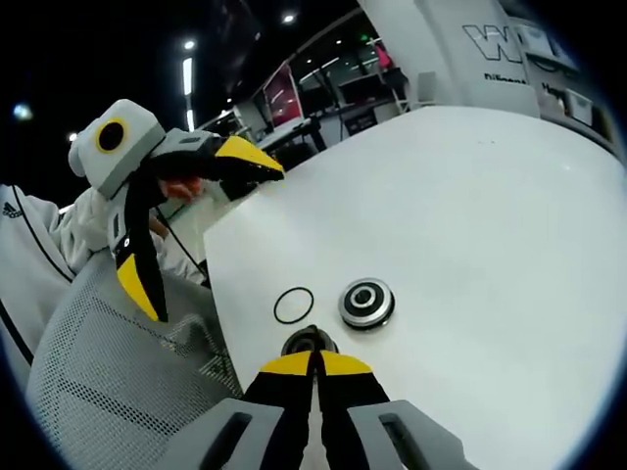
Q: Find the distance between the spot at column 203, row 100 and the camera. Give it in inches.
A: I'd say 114.1 inches.
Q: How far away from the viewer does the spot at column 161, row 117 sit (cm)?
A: 244.1 centimeters from the camera.
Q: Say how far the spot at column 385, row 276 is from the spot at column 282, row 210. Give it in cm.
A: Around 25.3 centimeters, point to point.
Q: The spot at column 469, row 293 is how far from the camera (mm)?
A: The spot at column 469, row 293 sits about 126 millimeters away.
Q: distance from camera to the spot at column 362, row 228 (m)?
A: Its depth is about 0.238 meters.
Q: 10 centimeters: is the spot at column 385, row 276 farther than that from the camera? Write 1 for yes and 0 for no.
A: 1
